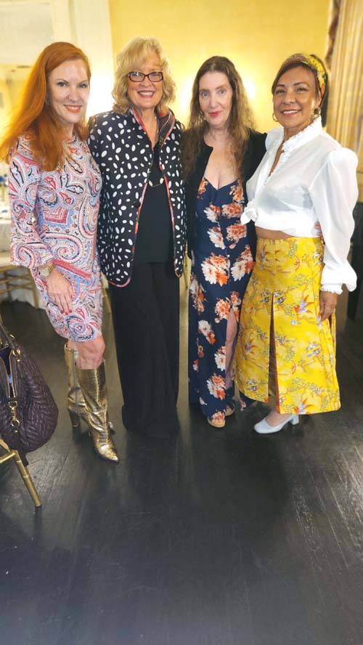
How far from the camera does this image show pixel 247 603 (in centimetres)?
133

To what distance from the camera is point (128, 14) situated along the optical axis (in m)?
3.90

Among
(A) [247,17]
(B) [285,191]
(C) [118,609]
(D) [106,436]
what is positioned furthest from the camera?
(A) [247,17]

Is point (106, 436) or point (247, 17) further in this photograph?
point (247, 17)

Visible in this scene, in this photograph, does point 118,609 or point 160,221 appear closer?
point 118,609

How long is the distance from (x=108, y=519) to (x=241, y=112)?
164cm

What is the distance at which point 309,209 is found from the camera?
5.18ft

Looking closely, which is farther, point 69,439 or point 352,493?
point 69,439

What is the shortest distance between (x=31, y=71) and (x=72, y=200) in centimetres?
41

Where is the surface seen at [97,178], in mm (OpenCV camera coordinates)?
(-302, -518, 1553)

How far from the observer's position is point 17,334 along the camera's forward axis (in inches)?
129

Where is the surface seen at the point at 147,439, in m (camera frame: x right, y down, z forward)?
(-0.16, 0.56, 2.06)

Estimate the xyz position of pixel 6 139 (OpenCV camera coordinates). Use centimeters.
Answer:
(-55, -58, 136)

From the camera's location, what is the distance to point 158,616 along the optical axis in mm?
1298

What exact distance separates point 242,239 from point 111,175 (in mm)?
592

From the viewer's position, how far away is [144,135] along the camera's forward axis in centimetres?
161

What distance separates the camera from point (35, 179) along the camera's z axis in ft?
4.53

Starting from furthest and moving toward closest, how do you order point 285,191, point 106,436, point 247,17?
point 247,17, point 106,436, point 285,191

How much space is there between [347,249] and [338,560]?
1076mm

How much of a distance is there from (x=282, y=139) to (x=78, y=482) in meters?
1.62

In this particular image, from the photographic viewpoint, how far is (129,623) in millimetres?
1281

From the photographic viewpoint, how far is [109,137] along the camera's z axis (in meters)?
1.56

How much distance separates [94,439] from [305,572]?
3.29 ft
